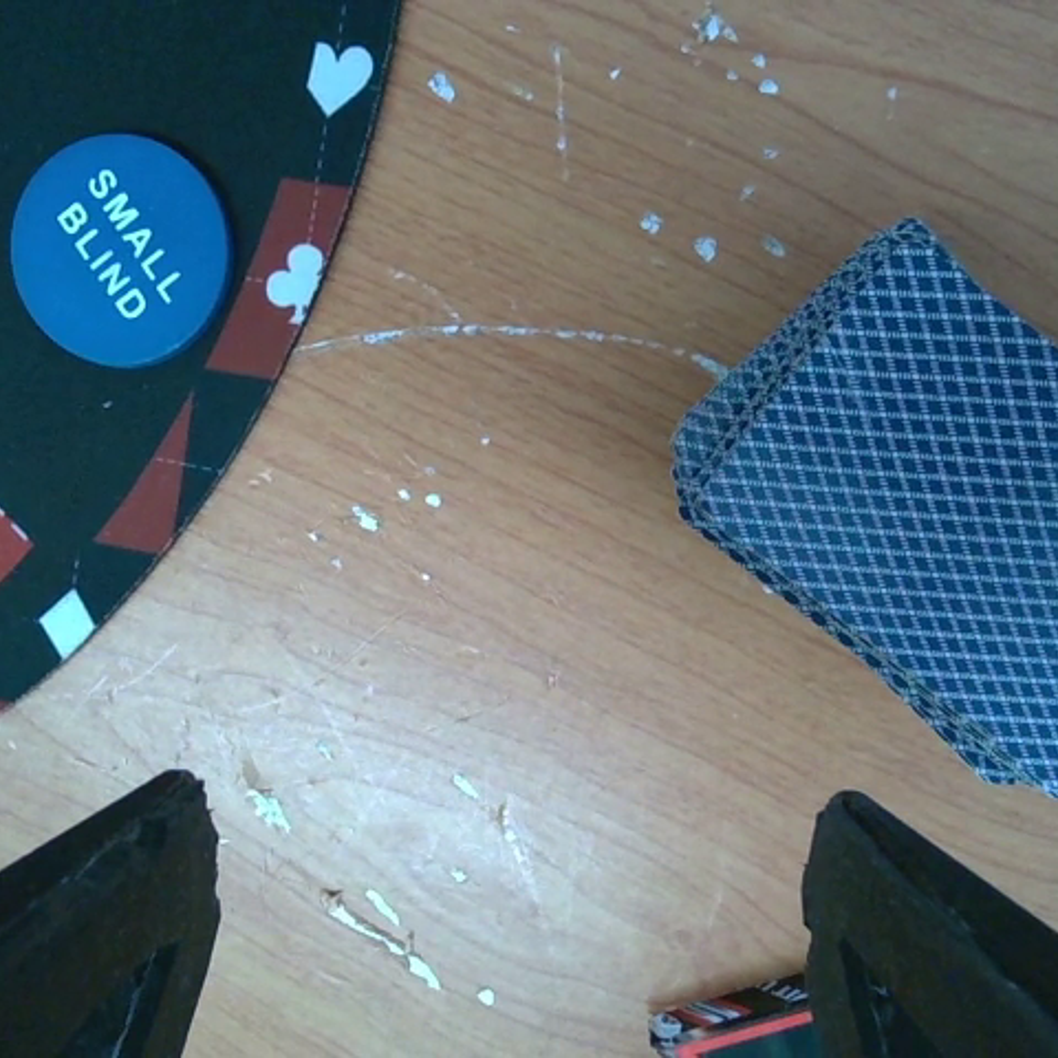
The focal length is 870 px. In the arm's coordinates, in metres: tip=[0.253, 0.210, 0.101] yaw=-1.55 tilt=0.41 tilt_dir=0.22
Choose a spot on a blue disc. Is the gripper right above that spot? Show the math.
Blue disc: pixel (122, 243)
Going straight down, the gripper lands at: (558, 641)
Offset right in the picture: about -0.092 m
Offset up in the picture: about 0.086 m
Picture right, in the arm's axes = (cos(yaw), sin(yaw)) = (cos(-1.55), sin(-1.55)) = (0.021, -1.000)
Picture up, in the arm's axes = (-sin(yaw), cos(yaw)) = (1.000, 0.021)
Move = offset right * picture right + offset up * picture up = -0.092 * (0.021, -1.000) + 0.086 * (1.000, 0.021) = (0.084, 0.094) m
Target = tip + move = (0.253, 0.210) + (0.084, 0.094) = (0.337, 0.304) m
Length of the move = sqrt(0.084^2 + 0.094^2) = 0.126 m
Lined up (within 0.02 m)? 0.126 >= 0.02, so no
